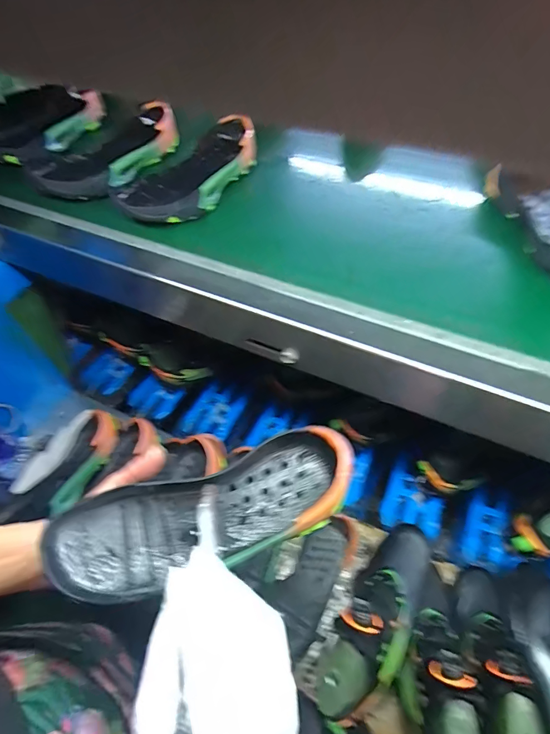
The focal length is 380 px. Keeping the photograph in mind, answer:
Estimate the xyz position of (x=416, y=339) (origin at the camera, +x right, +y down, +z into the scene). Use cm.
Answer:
(14.2, -2.8, 38.5)

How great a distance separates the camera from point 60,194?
537 millimetres

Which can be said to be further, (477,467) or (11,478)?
(11,478)

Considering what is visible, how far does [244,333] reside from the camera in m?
0.449

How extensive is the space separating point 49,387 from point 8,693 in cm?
61.0

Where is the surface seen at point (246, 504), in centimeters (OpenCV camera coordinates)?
(-2.4, 11.7, 32.6)

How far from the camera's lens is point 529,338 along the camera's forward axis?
0.438 meters

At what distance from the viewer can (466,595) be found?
0.545 metres

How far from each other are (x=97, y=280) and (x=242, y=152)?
274 millimetres

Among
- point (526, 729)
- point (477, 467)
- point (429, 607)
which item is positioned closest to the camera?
point (526, 729)

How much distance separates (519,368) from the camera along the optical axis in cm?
35.7

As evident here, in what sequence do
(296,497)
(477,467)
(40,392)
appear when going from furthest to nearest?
(40,392) > (477,467) > (296,497)

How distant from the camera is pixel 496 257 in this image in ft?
1.453

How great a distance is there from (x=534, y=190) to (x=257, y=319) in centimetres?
38.9

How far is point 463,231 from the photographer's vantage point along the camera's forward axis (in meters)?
0.469

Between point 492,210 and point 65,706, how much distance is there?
2.312 ft

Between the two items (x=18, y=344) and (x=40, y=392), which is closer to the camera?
(x=18, y=344)

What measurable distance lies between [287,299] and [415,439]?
0.435m

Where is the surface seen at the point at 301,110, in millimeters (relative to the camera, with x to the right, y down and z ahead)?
(39, -370, 553)

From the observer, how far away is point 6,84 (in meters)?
0.571

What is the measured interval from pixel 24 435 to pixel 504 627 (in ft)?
2.780

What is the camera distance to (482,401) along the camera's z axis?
584 millimetres

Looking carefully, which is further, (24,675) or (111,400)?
(111,400)
